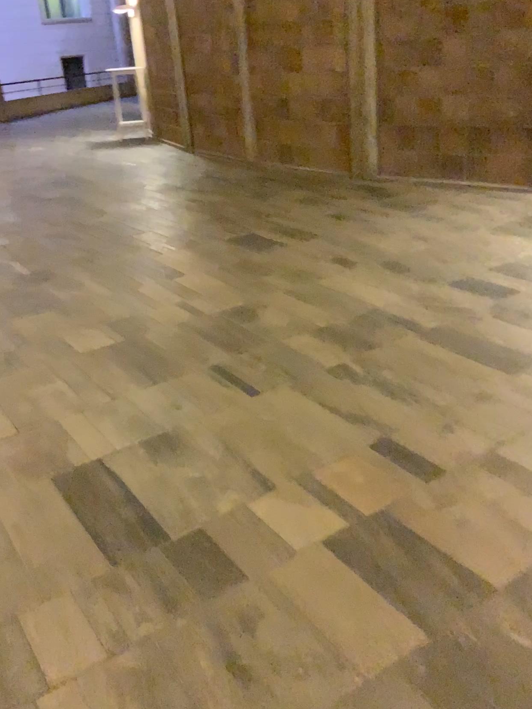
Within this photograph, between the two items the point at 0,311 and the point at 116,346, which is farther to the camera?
the point at 0,311

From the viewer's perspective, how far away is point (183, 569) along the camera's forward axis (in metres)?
2.03

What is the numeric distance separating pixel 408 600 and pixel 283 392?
50.0 inches

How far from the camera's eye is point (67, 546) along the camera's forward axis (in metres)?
2.16

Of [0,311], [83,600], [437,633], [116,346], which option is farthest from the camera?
[0,311]

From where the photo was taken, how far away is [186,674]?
1.70m

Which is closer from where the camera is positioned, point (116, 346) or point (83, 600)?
point (83, 600)

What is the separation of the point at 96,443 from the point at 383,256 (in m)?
2.54

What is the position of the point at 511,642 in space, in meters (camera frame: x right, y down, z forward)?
(0.60, 0.70, 1.70)

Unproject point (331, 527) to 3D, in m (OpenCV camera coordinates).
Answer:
(0.20, 0.53, 2.14)

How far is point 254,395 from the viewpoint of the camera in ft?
9.74

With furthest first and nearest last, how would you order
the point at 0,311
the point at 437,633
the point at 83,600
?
the point at 0,311
the point at 83,600
the point at 437,633

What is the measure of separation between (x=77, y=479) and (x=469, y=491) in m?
1.36

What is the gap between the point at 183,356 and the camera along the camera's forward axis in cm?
338

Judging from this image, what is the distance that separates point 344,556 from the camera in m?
2.01

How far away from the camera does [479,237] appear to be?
4.78 metres

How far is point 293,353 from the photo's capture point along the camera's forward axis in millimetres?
3317

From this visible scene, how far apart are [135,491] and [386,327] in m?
1.66

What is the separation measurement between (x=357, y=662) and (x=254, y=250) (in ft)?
11.6

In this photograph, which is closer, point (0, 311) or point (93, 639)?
point (93, 639)

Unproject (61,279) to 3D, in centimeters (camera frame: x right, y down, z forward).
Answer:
(-140, -51, 465)

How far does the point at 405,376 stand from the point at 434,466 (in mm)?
703

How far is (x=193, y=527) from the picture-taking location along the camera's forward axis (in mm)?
2200
